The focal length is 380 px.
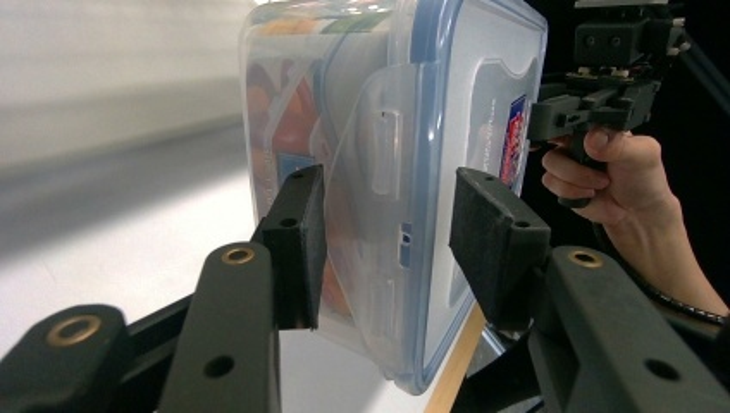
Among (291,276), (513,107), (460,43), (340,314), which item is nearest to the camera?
(291,276)

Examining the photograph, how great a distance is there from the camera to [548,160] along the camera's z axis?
12.14 inches

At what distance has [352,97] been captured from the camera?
0.393 ft

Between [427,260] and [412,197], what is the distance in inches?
0.89

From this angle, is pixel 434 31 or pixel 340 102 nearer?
pixel 434 31

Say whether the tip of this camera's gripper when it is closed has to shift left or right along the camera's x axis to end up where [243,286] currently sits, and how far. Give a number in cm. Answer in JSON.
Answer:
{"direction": "left", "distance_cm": 3.2}

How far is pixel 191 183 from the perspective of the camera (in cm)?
25.8

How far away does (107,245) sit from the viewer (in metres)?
0.203

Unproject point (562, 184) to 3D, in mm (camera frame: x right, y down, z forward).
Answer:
(162, -18, 307)

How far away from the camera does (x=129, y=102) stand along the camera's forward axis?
0.799 ft

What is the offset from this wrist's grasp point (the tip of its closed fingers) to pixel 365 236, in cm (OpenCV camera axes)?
(-1.0, 0.9, 2.1)

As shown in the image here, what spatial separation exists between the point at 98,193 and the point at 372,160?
0.602ft

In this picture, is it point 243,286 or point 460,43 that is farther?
point 460,43

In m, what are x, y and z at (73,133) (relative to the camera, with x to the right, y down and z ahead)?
(-0.165, -0.042, 0.209)

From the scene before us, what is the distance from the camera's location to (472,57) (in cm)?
13.9

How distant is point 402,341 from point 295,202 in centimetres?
7.2

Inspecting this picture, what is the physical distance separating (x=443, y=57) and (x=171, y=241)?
0.198m

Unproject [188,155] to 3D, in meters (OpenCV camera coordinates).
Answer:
(-0.127, -0.037, 0.267)

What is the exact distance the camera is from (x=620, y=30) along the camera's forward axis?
0.261 metres

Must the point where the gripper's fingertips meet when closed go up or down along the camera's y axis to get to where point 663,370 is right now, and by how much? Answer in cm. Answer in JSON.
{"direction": "down", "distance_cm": 2.1}

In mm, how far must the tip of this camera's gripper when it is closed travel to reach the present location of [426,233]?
11

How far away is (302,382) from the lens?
0.229 meters

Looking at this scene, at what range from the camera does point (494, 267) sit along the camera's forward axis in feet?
0.280

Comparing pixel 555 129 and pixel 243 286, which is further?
pixel 555 129

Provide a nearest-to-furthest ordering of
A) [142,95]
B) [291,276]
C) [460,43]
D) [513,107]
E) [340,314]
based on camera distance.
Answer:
[291,276] < [460,43] < [340,314] < [513,107] < [142,95]

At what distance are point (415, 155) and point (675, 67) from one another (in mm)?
1267

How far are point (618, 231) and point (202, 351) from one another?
355 millimetres
